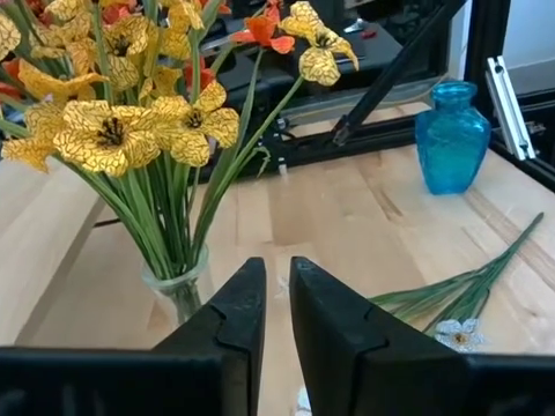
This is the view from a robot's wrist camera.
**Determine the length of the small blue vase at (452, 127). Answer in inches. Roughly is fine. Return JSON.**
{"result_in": 5}

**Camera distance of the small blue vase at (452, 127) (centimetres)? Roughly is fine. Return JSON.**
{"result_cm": 43}

